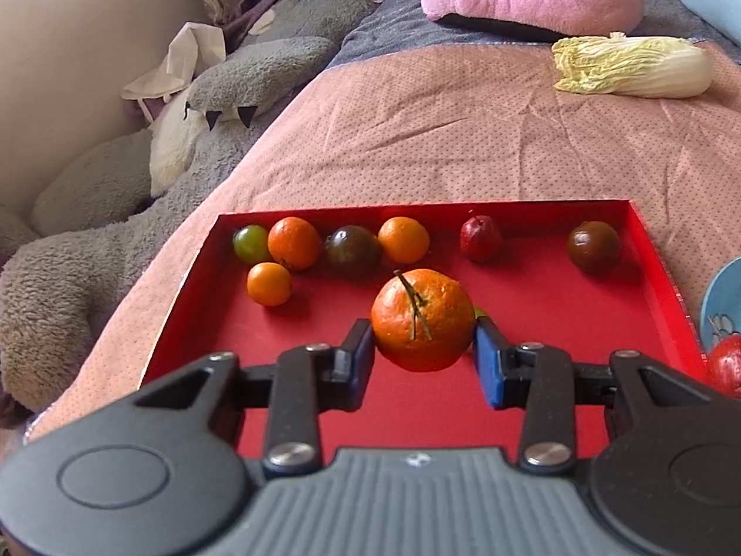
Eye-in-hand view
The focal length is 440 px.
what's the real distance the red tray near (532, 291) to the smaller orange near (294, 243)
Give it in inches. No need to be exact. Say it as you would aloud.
seven inches
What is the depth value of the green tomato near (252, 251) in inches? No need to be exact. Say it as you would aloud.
twelve inches
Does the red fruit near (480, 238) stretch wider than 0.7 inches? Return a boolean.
true
